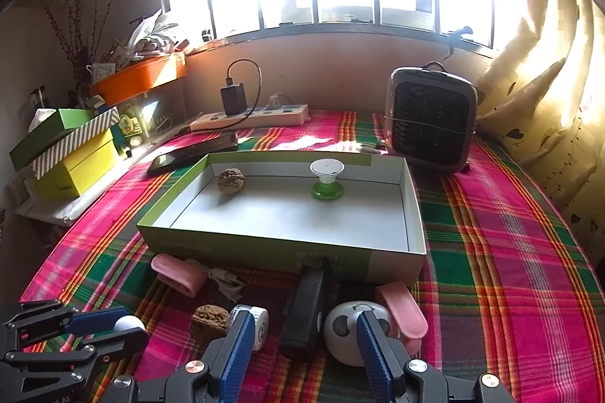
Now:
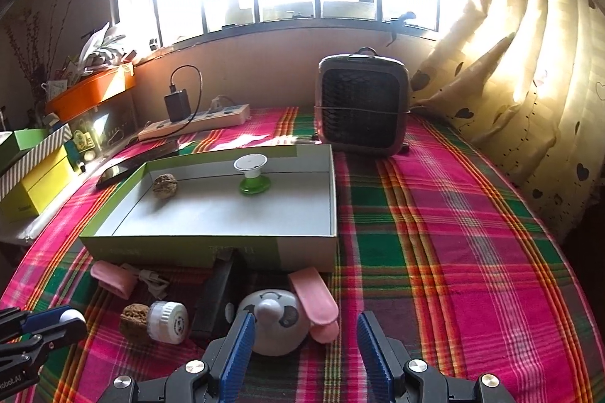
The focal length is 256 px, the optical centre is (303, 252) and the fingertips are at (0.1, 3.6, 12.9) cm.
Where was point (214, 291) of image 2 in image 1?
[305, 299]
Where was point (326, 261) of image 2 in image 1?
[410, 276]
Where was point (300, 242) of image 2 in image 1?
[393, 257]
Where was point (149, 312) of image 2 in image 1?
[230, 316]
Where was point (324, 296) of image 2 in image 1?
[414, 311]
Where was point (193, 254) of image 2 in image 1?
[272, 257]
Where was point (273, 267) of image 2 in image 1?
[358, 278]
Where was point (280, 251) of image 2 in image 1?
[371, 263]
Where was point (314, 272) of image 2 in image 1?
[403, 287]
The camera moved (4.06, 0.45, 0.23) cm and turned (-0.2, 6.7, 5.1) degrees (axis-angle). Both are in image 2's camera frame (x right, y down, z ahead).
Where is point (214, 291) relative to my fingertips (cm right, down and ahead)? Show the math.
Same point in image 1: (305, 299)
Lens distortion: too large to triangulate
Depth by eye: about 14.6 cm
Right of the camera: about -5.4 cm
Down from the camera: about 2.3 cm
From the fingertips = (right, down, depth) - fingertips = (-5.4, 2.3, 14.6) - (0.1, 3.6, 12.9) = (-5.5, -1.3, 1.7) cm
If I closed now, would that point be between the fingertips? no
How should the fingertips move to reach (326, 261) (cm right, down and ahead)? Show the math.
Same point in image 1: (410, 276)
Lens distortion: too large to triangulate
Depth by eye: about 17.3 cm
Right of the camera = (x - centre x) * depth / focal length = (326 - 303) * 17.3 / 256 = 1.6 cm
Down from the camera = (y - centre y) * depth / focal length = (261 - 252) * 17.3 / 256 = 0.6 cm
From the fingertips = (right, down, depth) - fingertips = (1.6, 0.6, 17.3) - (0.1, 3.6, 12.9) = (1.5, -3.0, 4.4) cm
If I closed now, would that point be between the fingertips? no
